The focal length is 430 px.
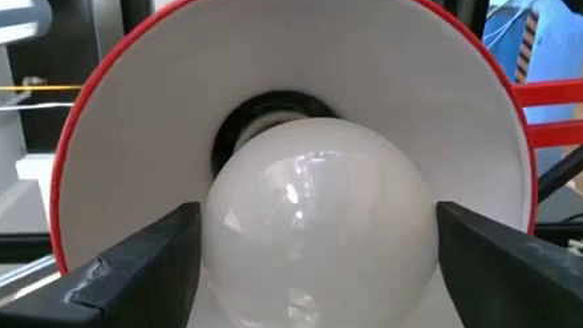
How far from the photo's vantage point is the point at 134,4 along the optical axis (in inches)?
110.75

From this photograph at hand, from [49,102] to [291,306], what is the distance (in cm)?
330.1

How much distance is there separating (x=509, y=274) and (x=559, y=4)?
7.072 feet

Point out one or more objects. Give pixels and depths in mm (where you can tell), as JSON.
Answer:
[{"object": "lightbulb", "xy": [315, 227], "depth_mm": 97}, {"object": "red lamp shade", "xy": [133, 118]}]

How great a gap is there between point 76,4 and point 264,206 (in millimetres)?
3211

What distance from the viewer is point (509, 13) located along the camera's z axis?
217.4 centimetres

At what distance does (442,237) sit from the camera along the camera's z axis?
102 millimetres

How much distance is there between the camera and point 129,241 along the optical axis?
3.19 inches

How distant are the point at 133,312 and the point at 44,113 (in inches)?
140.72

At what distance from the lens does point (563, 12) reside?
5.837ft

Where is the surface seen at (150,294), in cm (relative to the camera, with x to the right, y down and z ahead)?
(-2.4, 2.2, 7.4)

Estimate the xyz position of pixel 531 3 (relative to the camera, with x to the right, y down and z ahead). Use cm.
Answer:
(111.8, -75.0, 198.8)

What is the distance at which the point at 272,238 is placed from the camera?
9.8 centimetres

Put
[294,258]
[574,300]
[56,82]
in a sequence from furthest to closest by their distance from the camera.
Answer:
1. [56,82]
2. [294,258]
3. [574,300]

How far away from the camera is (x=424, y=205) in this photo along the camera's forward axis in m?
0.104

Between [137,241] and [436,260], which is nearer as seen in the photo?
[137,241]

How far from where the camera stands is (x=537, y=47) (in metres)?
1.967

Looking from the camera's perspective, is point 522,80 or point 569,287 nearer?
point 569,287
